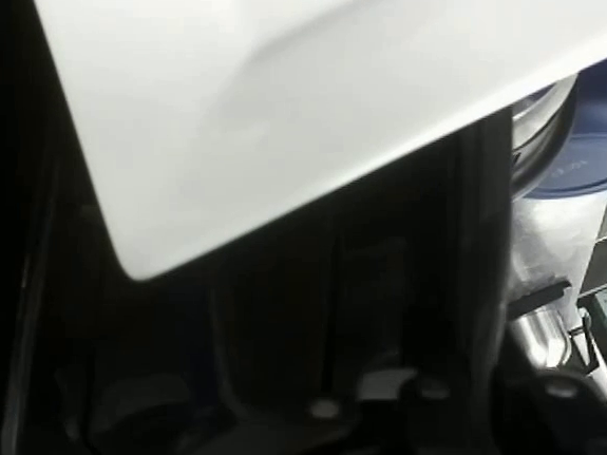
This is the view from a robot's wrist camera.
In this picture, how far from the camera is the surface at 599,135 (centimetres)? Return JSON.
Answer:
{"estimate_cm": 31.8}
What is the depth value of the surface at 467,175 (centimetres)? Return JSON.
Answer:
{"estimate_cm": 14.8}
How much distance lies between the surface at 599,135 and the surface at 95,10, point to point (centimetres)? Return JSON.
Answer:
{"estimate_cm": 22.7}
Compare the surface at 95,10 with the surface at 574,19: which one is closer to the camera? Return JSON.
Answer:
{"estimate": "surface at 574,19"}
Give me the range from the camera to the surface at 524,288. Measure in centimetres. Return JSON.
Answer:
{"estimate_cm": 157.5}
